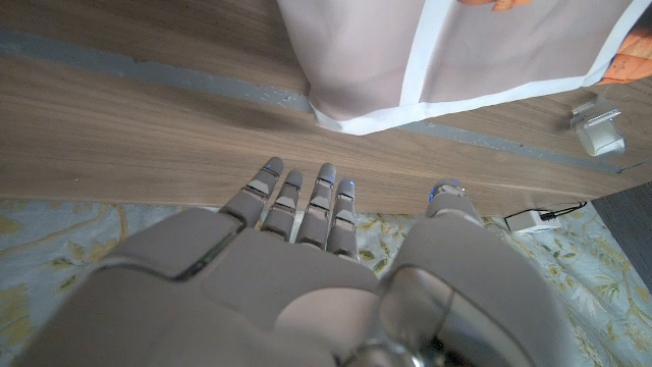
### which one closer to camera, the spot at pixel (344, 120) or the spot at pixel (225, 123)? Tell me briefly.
The closer one is the spot at pixel (344, 120).

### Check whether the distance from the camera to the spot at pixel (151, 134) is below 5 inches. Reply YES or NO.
NO

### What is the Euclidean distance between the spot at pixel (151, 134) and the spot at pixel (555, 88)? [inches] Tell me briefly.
Looks like 14.9 inches.

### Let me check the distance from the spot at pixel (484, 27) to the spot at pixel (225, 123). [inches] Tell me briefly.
Just about 8.7 inches.

